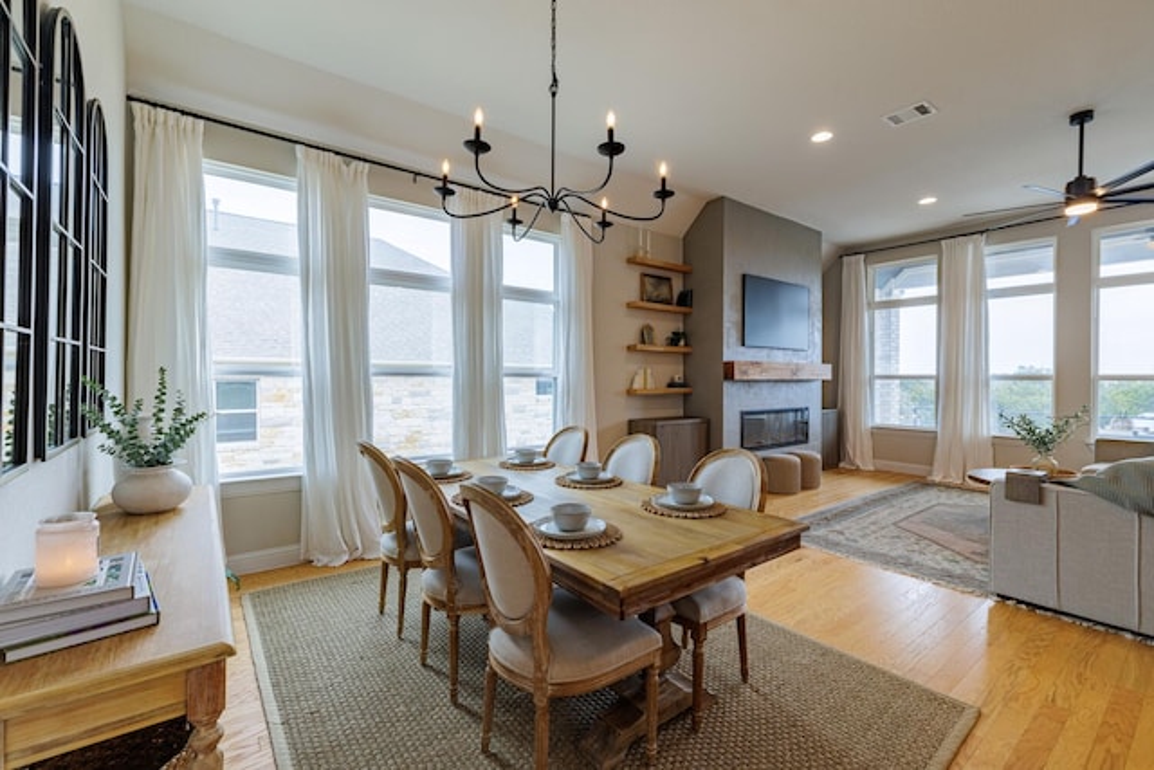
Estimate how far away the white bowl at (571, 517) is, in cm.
164.2
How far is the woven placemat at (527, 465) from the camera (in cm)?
284.3
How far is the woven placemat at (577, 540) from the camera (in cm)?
158.7
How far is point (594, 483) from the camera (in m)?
2.38
